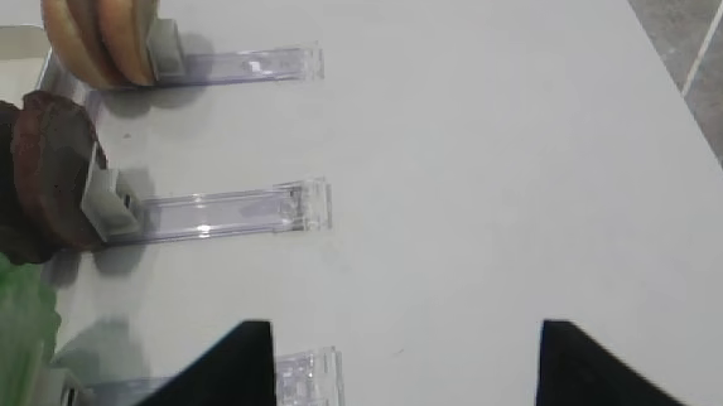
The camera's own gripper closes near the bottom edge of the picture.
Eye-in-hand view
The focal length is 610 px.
* **fingertip-to-patties near (51, 170) lateral offset (meters; positive means right):** -0.162
* **approach-axis distance from fingertips to the patties near (51, 170) (meters):** 0.177
